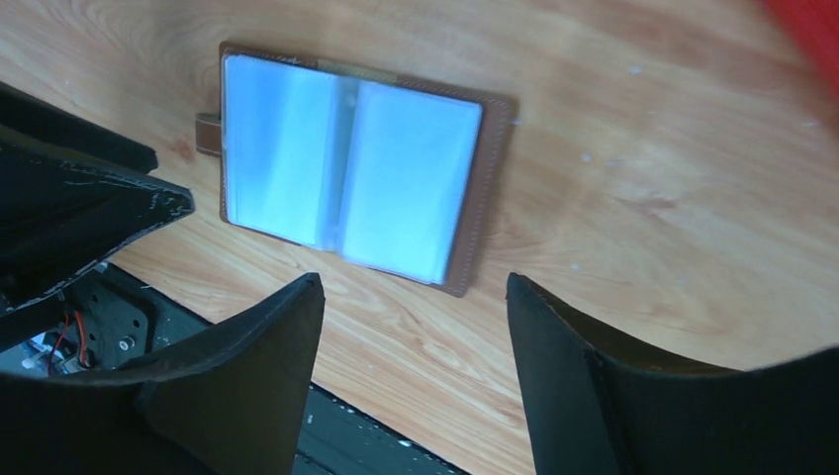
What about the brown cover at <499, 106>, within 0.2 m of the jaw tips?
Yes
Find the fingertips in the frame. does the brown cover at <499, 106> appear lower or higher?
Higher
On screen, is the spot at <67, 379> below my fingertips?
Yes
